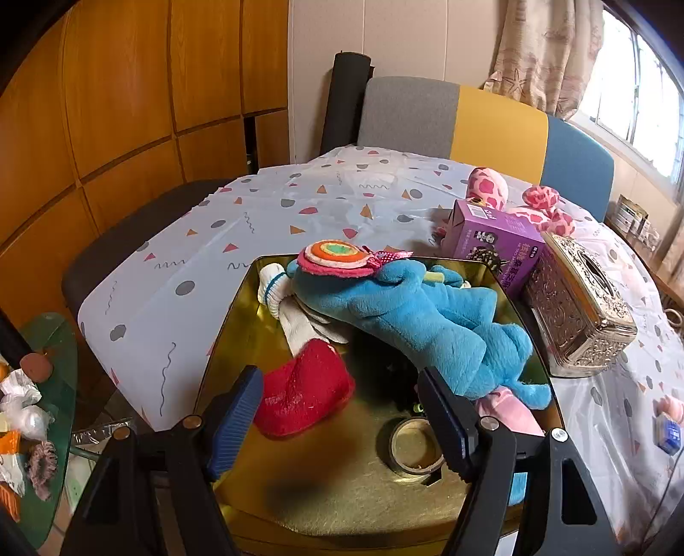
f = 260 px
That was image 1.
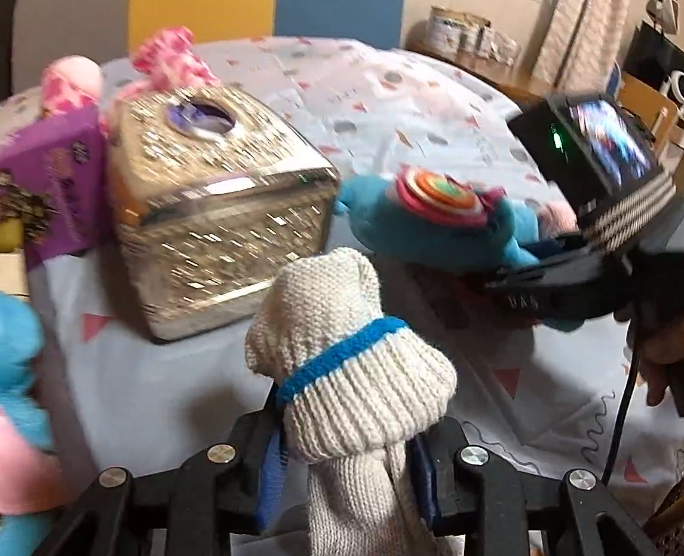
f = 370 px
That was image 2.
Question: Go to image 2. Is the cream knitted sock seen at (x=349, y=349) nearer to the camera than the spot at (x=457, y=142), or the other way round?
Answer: the cream knitted sock seen at (x=349, y=349)

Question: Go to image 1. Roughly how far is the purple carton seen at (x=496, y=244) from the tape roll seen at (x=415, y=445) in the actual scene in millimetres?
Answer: 233 millimetres

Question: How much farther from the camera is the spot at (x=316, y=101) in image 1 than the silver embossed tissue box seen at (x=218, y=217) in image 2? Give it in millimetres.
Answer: 946 millimetres

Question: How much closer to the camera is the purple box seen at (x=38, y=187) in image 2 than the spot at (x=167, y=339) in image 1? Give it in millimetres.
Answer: 66 millimetres

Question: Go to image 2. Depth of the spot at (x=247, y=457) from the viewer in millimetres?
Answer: 74 millimetres

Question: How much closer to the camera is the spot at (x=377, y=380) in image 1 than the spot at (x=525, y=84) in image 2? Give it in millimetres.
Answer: 805 millimetres

